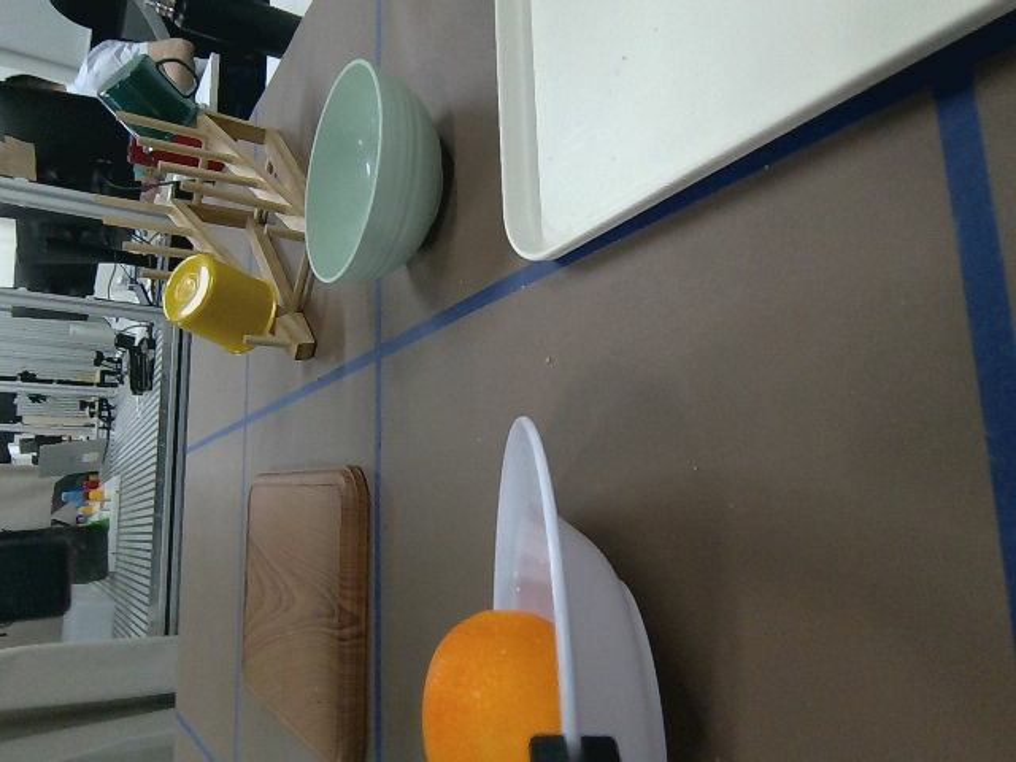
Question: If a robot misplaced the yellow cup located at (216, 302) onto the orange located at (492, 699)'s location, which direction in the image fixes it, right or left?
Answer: left

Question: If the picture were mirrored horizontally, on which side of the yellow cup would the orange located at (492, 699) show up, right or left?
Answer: left

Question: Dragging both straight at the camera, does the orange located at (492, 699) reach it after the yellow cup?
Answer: no

